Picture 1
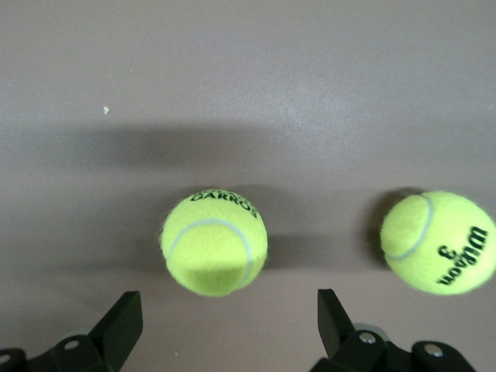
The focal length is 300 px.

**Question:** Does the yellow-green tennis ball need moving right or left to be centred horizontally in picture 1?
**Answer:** Left

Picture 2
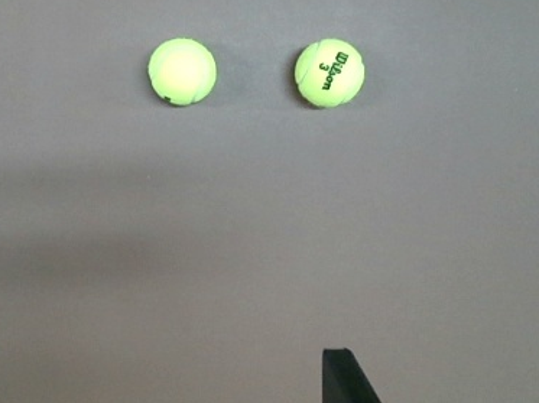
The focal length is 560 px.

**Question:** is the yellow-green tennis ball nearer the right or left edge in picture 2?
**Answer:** Left

